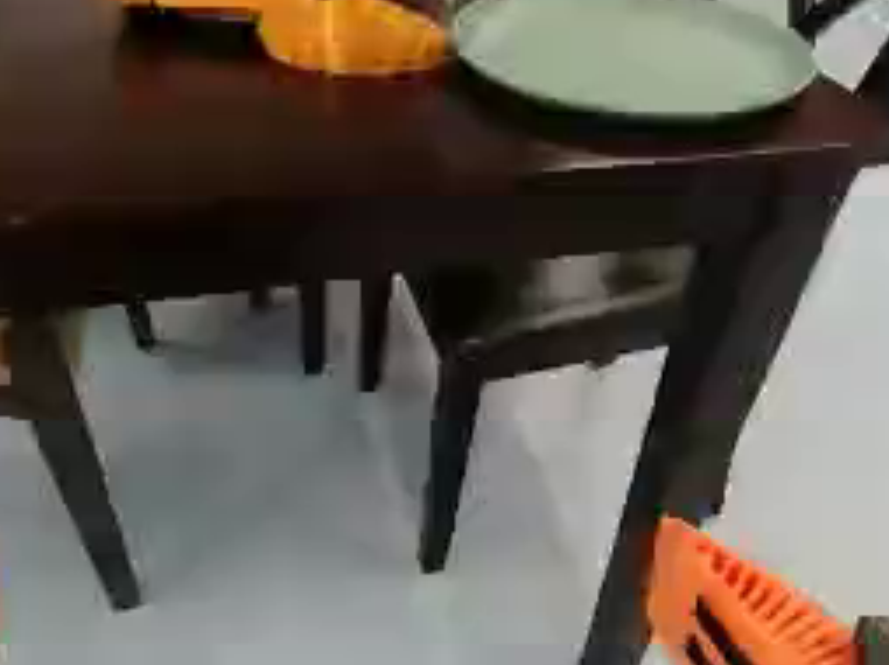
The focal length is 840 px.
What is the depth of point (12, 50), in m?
0.624
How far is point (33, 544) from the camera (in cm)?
114.0
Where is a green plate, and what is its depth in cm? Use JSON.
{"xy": [614, 47], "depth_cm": 62.2}
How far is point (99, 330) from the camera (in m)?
1.489
